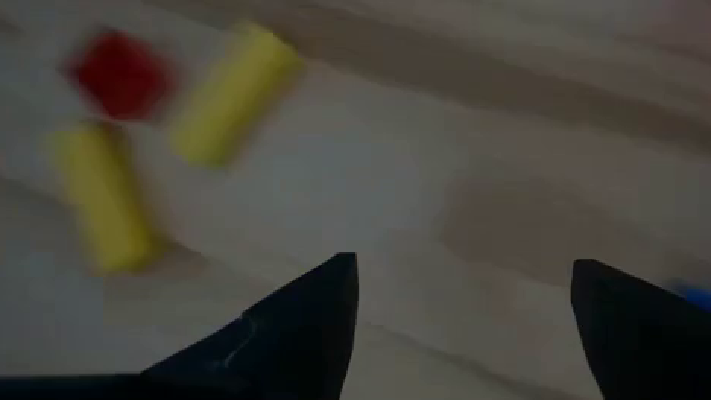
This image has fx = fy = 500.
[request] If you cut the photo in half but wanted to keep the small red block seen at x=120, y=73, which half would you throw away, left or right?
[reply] right
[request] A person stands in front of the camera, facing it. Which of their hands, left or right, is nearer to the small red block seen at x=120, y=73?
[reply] right
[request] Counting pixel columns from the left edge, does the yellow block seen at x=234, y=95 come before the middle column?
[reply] yes
